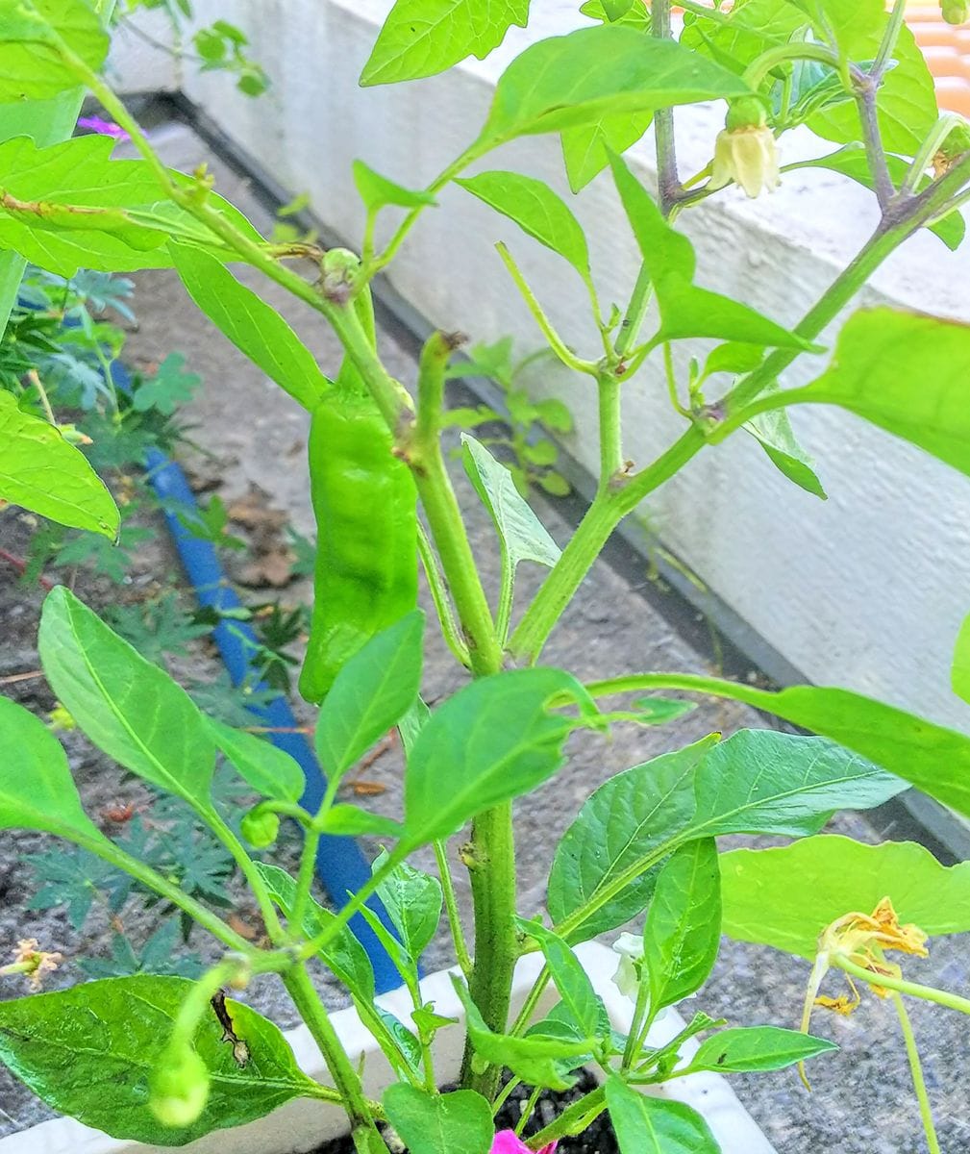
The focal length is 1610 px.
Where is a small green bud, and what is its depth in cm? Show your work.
Location: (179, 1087)
Edges: (172, 1125), (186, 1045)
Span in the image = √((186 − 172)² + (1125 − 1045)²) = 81 px
Physical span ≈ 1.5 cm
Distance = focal length × physical span / span in the image = 1610 × 1.5 / 81 = 29.8 cm
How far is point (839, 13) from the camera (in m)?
0.37
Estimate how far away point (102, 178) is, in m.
0.39
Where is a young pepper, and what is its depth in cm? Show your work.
Location: (356, 529)
Edges: (321, 698), (365, 300)
Span in the image = √((365 − 321)² + (698 − 300)²) = 400 px
Physical span ≈ 9.6 cm
Distance = focal length × physical span / span in the image = 1610 × 9.6 / 400 = 38.6 cm
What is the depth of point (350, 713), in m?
0.34
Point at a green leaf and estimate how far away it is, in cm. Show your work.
Location: (697, 810)
Edges: (552, 879), (853, 755)
Span in the image = √((853 − 552)² + (879 − 755)²) = 326 px
Physical span ≈ 9.3 cm
Distance = focal length × physical span / span in the image = 1610 × 9.3 / 326 = 45.9 cm
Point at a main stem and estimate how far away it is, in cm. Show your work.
Location: (485, 662)
Edges: (433, 338), (496, 1089)
Span in the image = √((496 − 433)² + (1089 − 338)²) = 754 px
Physical span ≈ 17.4 cm
Distance = focal length × physical span / span in the image = 1610 × 17.4 / 754 = 37.2 cm
